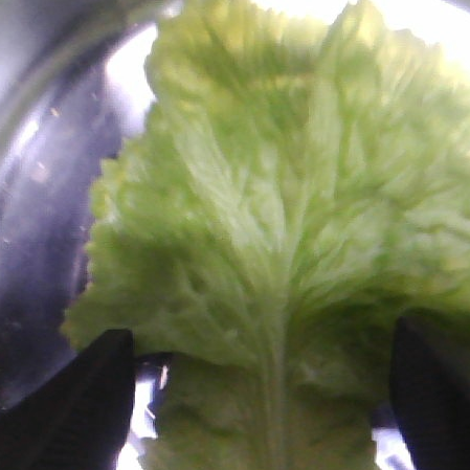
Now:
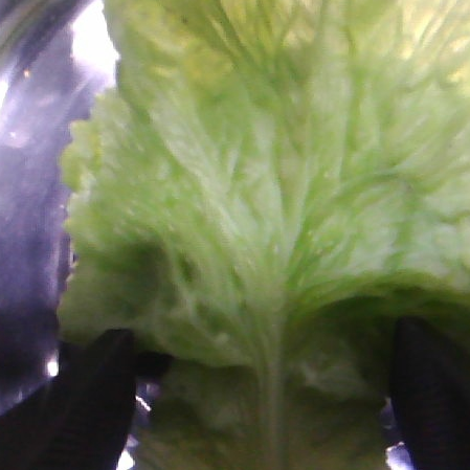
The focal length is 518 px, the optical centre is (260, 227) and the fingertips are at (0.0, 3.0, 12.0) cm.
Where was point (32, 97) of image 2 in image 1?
[59, 133]
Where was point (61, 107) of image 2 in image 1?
[83, 141]
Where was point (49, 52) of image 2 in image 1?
[76, 95]
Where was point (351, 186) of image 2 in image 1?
[343, 203]
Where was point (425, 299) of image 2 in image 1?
[409, 306]
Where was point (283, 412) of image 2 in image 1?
[286, 407]
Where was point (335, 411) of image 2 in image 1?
[330, 412]
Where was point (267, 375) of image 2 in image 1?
[272, 369]
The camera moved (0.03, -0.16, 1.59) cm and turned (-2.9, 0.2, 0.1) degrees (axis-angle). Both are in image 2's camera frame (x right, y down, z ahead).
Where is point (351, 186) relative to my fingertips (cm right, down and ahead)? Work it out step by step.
In image 1: (343, 203)
Lens distortion: small, but the parallax is too slight for a reliable depth
Depth by eye ≈ 10.1 cm
Right of the camera = (x - centre x) · depth / focal length = (351 - 260) · 10.1 / 518 = 1.8 cm
Down from the camera = (y - centre y) · depth / focal length = (186 - 227) · 10.1 / 518 = -0.8 cm
Offset = (right, down, depth) - fingertips = (1.8, -0.8, 10.1) - (0.0, 3.0, 12.0) = (1.8, -3.8, -1.9) cm
Would the fingertips close on that exact spot? no
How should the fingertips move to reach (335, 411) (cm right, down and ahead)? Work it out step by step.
In image 1: (330, 412)
Lens distortion: small
With the camera's turn undone = (330, 412) rotated by (2.9, -0.2, -0.1) degrees = (327, 383)
Disparity in y = 383 - 411 = -28 px
Pixels from centre = 383 - 227 = 156 px
Depth = (focal length · move down - pixels from centre · move ahead) / disparity = (518 · (-0.16) - 156 · 1.59) / (-28) = (-82.88 - 248.04) / (-28) = -330.92 / (-28) = 11.8 cm
Right of the camera = (x - centre x) · depth / focal length = (335 - 260) · 11.8 / 518 = 1.7 cm
Down from the camera = (y - centre y) · depth / focal length = (411 - 227) · 11.8 / 518 = 4.2 cm
Offset = (right, down, depth) - fingertips = (1.7, 4.2, 11.8) - (0.0, 3.0, 12.0) = (1.7, 1.2, -0.2) cm
Would the fingertips close on that exact spot? yes
